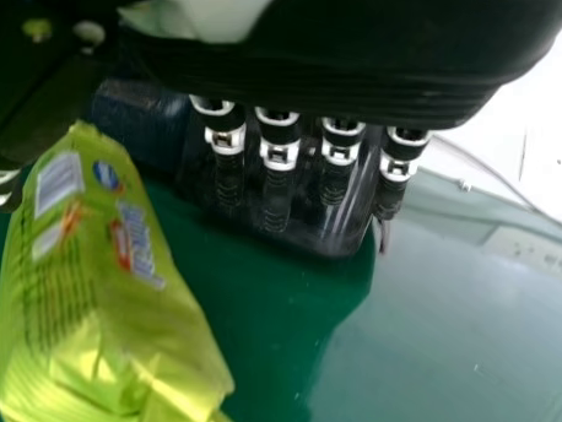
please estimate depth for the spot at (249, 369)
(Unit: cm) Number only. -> 15.9
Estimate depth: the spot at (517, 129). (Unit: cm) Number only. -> 57.0
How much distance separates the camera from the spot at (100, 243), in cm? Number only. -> 10.7
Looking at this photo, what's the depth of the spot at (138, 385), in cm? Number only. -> 7.9
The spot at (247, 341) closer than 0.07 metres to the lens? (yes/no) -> No
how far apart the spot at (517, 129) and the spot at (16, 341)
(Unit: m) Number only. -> 0.629
